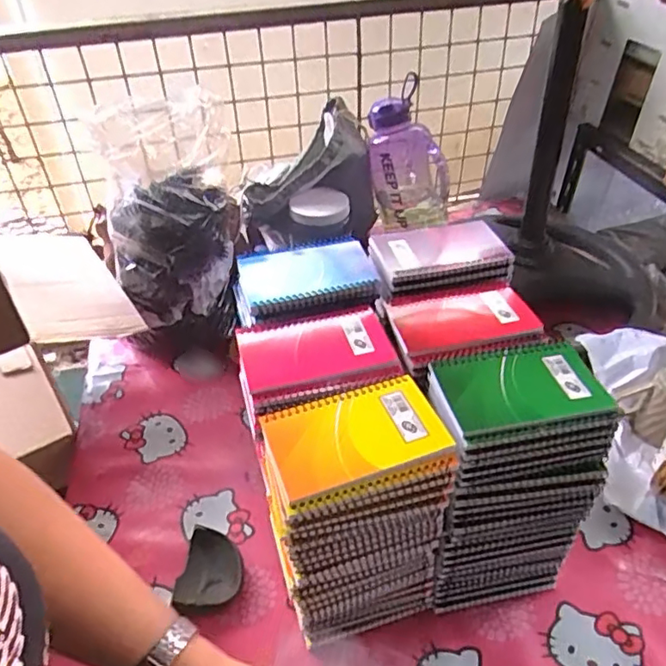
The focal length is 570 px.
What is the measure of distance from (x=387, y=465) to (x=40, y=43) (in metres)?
0.792

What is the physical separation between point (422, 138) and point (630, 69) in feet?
1.250

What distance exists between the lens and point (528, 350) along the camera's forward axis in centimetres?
50.4

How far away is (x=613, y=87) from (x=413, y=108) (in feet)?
1.183

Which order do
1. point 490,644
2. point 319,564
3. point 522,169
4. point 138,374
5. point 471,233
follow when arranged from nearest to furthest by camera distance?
point 319,564 < point 490,644 < point 471,233 < point 138,374 < point 522,169

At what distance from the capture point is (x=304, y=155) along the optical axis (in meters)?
0.990

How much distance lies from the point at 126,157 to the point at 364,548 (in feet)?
1.775

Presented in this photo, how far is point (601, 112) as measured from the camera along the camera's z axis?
1.064 metres

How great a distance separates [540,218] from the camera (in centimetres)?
93.4

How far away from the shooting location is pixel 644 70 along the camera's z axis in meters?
0.982

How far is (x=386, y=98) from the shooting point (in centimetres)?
98.8

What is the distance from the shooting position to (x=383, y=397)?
46.6 centimetres

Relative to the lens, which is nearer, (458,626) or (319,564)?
(319,564)

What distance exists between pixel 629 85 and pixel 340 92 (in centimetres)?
51.2

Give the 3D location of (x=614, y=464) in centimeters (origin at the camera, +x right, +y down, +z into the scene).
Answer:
(33.5, 15.6, 67.9)

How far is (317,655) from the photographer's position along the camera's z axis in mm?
548

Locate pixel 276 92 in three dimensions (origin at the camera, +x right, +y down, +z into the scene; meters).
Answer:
(-0.097, -0.412, 0.977)

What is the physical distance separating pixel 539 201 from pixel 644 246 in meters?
0.332

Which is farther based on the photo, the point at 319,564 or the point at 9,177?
the point at 9,177

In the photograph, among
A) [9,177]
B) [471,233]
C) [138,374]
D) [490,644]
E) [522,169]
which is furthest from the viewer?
[522,169]

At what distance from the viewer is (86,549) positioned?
386 mm

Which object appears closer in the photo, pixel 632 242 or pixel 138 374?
pixel 138 374

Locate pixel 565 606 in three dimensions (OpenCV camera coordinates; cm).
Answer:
(23.4, 27.5, 57.4)
